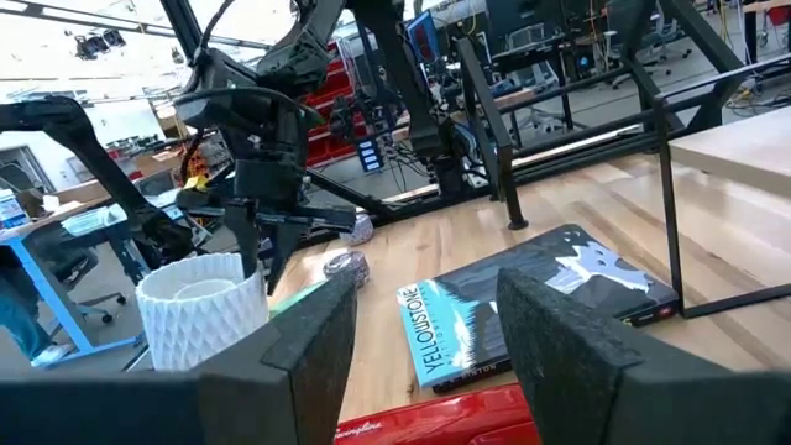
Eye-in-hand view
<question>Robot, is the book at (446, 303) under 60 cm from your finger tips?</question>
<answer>yes</answer>
